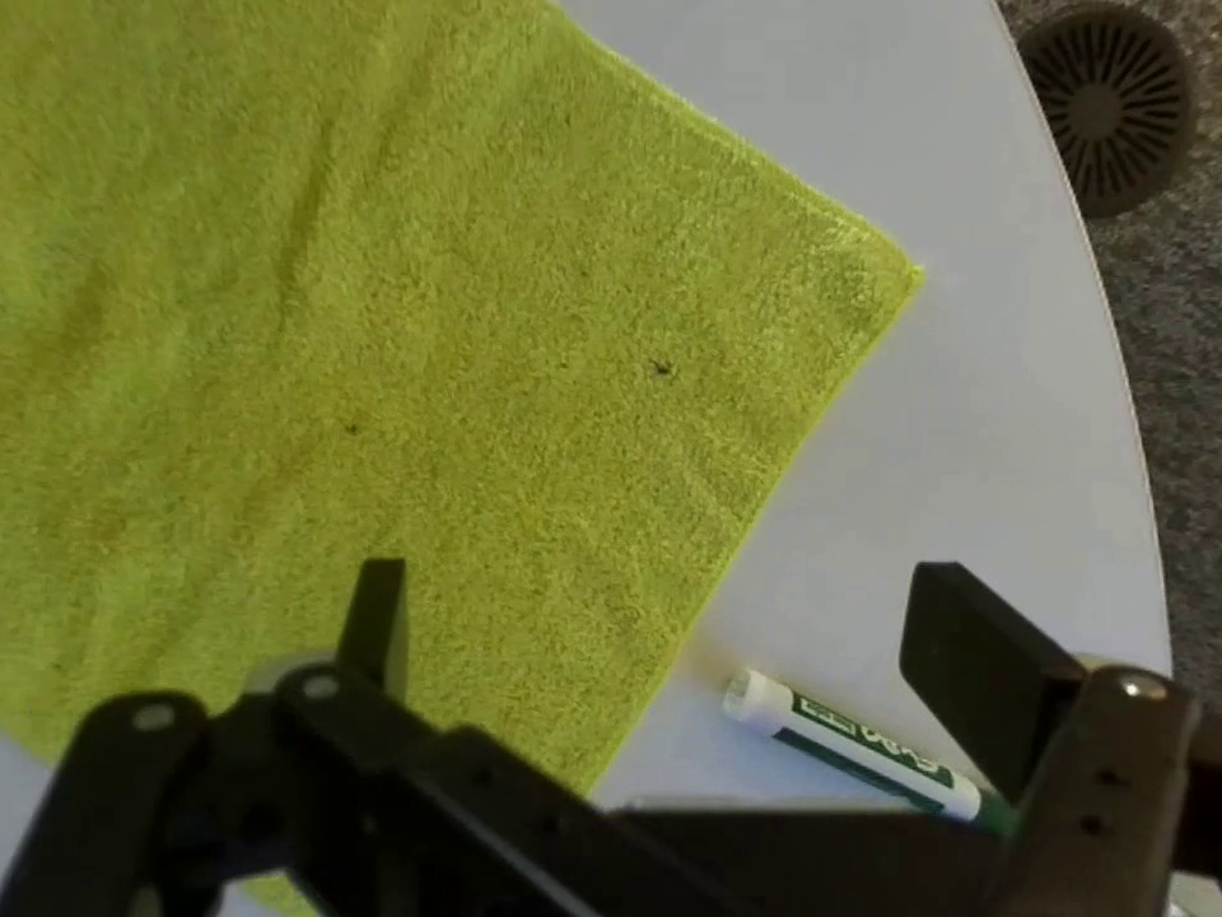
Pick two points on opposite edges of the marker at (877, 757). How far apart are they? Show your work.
Actual span ≈ 9.5 cm
Edges: (726, 687), (983, 806)
Span in pixels = √((983 − 726)² + (806 − 687)²) = 283 px
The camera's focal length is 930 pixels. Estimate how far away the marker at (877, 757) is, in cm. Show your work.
Distance from the camera = focal length × actual span / span in pixels = 930 × 9.5 / 283 = 31.2 cm
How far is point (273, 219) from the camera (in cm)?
31.5
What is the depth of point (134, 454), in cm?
32.2
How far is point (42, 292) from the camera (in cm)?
31.7
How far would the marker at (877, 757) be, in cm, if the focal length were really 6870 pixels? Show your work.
Distance from the camera = focal length × actual span / span in pixels = 6870 × 9.5 / 283 = 230.6 cm
